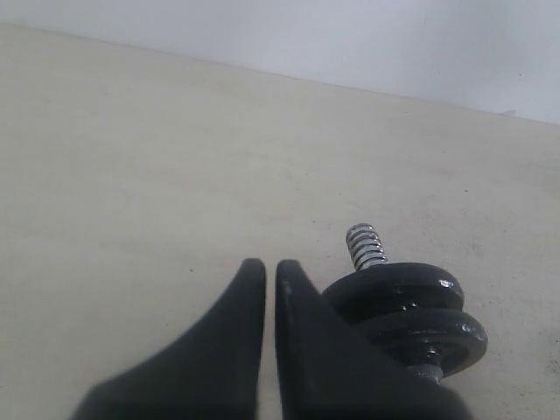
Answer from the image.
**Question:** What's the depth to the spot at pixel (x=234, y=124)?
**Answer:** Approx. 507 millimetres.

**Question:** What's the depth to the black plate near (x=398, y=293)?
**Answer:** Approx. 250 millimetres.

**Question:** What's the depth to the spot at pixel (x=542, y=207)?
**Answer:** Approx. 477 millimetres.

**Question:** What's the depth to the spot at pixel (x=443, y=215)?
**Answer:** Approx. 435 millimetres.

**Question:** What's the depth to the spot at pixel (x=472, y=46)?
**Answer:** Approx. 580 millimetres.

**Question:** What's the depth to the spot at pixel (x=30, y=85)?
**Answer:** Approx. 492 millimetres.

